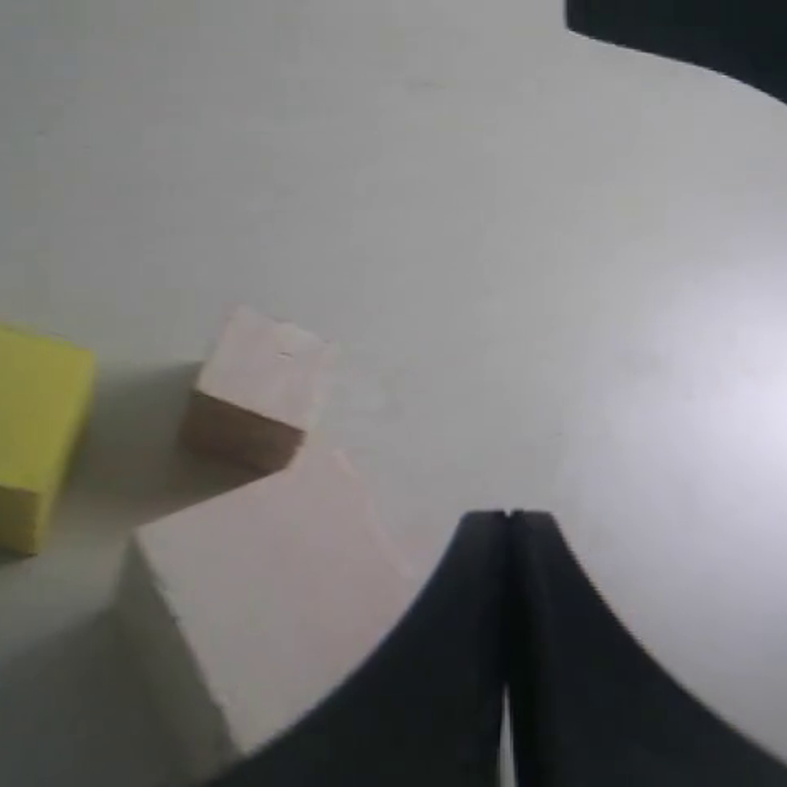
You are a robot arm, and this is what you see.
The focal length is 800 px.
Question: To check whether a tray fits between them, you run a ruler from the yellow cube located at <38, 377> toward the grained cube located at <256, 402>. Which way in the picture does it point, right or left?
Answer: right

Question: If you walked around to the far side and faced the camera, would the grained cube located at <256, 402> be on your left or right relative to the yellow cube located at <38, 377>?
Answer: left

